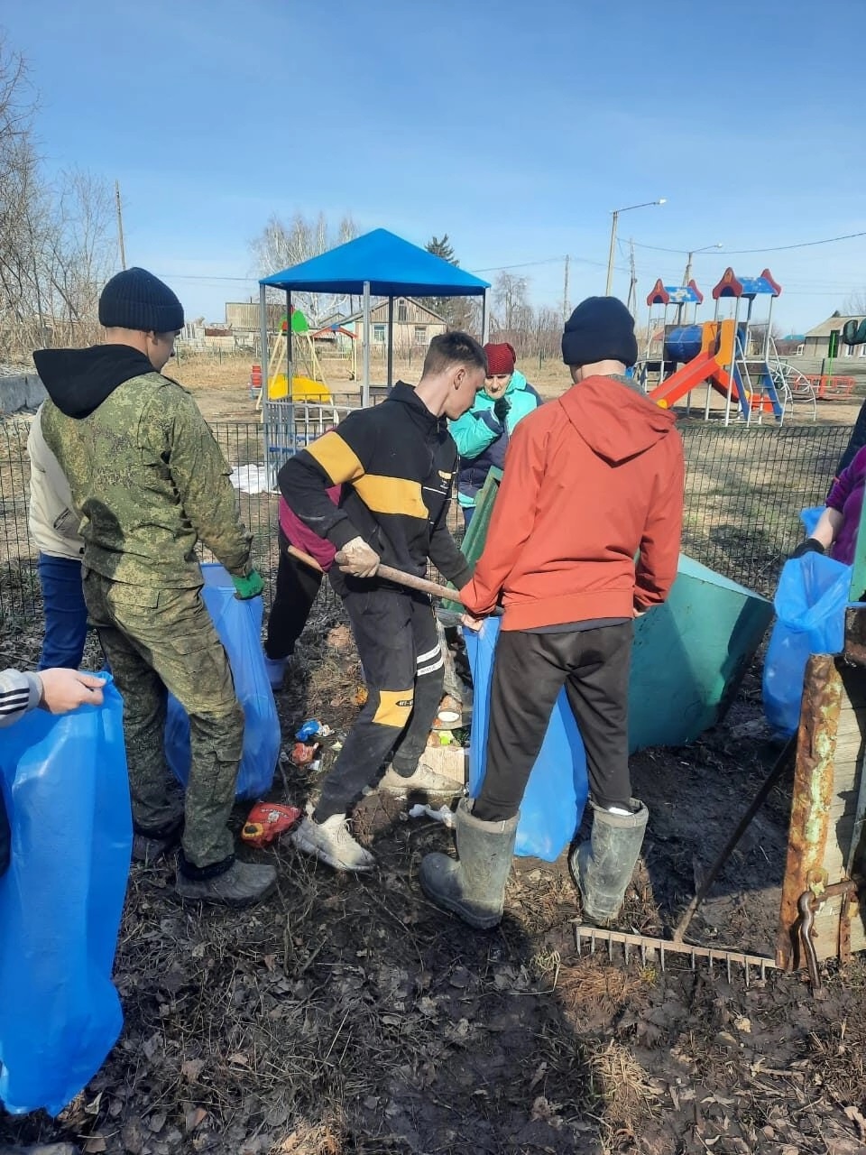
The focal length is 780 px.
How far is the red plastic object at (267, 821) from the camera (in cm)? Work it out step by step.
Opposite edges: (245, 821), (298, 821)
True size ≈ 19.9 cm
Size in pixels = 298 - 245 = 53 px
Distance from the camera = focal length * true size / size in pixels = 780 * 19.9 / 53 = 292.9 cm
